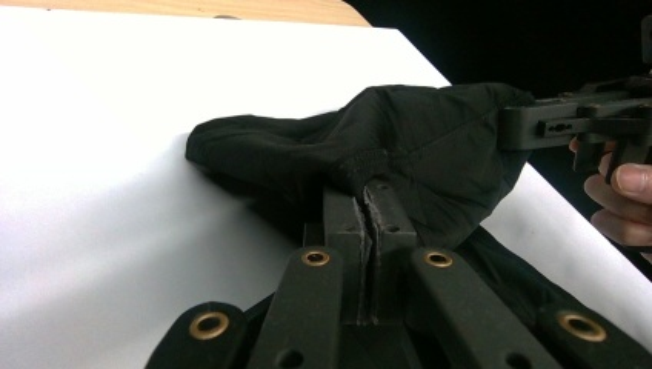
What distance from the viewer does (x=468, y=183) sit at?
18.1 centimetres

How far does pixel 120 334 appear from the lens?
123 millimetres

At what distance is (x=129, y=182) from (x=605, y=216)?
0.298 m

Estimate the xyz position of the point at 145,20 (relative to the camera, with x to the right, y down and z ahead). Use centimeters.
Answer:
(-12.7, -11.5, 23.3)

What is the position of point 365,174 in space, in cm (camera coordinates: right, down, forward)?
(1.4, -0.4, 11.9)

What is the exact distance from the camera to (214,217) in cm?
16.8

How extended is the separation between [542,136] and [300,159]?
0.151 m

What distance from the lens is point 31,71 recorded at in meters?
0.169

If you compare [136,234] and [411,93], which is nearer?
[136,234]

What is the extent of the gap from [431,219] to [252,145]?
95 mm

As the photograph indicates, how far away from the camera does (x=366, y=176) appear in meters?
0.119

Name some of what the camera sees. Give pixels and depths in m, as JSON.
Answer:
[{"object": "black garment", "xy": [399, 146], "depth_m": 0.168}]

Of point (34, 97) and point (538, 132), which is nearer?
point (34, 97)

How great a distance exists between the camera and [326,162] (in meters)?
0.121

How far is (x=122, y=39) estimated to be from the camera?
21.2 centimetres

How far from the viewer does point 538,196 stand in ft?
1.179

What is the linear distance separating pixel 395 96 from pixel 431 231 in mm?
73

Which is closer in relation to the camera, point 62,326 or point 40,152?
point 62,326
